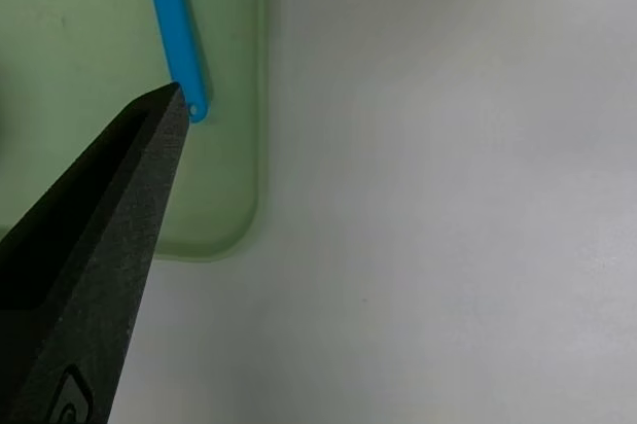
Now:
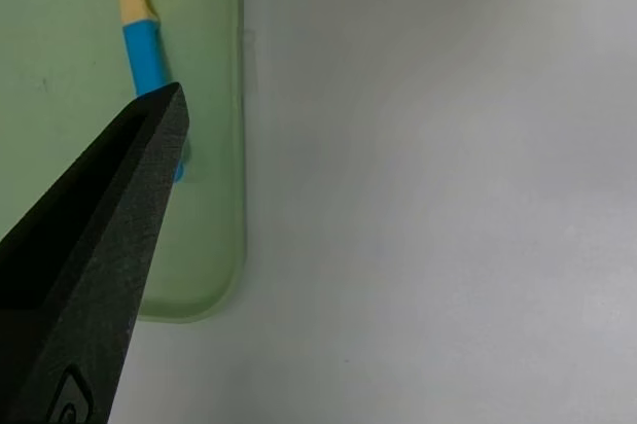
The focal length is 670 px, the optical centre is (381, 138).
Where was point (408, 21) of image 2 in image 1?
out of view
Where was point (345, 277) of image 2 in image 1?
[365, 219]
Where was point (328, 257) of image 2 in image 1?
[349, 199]
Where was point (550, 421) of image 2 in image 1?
[561, 359]
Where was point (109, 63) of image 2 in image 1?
[131, 3]
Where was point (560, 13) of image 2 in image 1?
out of view
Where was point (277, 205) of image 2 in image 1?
[298, 147]
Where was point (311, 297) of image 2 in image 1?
[330, 239]
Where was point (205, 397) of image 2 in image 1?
[222, 337]
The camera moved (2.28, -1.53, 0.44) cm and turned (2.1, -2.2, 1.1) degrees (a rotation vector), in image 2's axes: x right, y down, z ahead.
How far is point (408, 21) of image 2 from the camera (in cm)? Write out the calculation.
Match in image 1: out of view, so can't triangulate
Estimated depth ≈ 30.4 cm
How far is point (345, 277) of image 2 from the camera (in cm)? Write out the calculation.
Match in image 1: (365, 219)
Lens distortion: small
Without the rotation = (365, 219) rotated by (-2.1, 2.2, -1.1) degrees = (393, 244)
Disparity in x = 393 − 345 = 48 px
Pixels from centre = 393 − 381 = 12 px
Depth = (focal length × move right − pixels from centre × move ahead) / disparity = (670 × 2.28 − 12 × 0.44) / 48 = (1527.6 − 5.28) / 48 = 1522.32 / 48 = 31.7 cm
